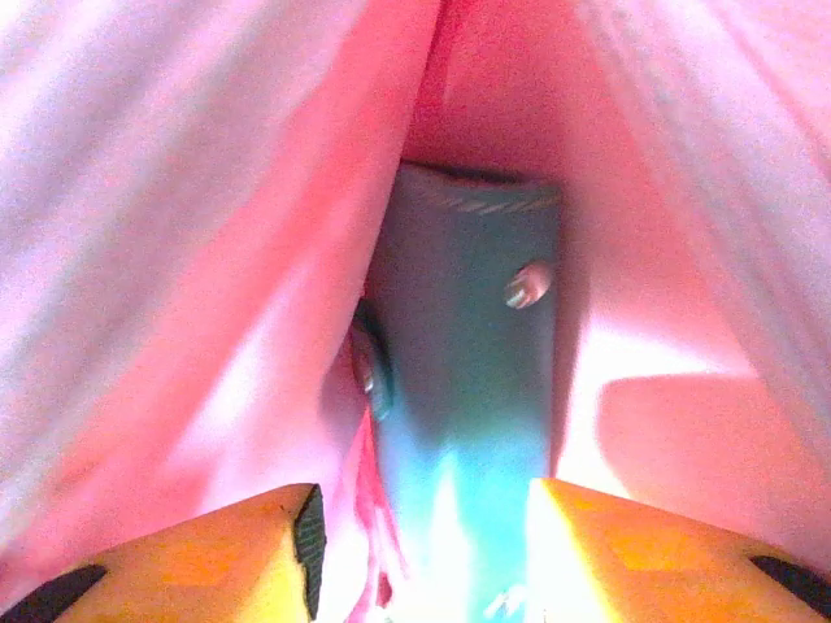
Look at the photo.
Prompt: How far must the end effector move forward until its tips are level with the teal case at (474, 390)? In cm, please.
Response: 1.0 cm.

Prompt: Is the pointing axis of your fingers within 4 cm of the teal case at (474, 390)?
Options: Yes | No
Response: Yes

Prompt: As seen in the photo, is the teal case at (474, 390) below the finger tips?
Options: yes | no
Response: no

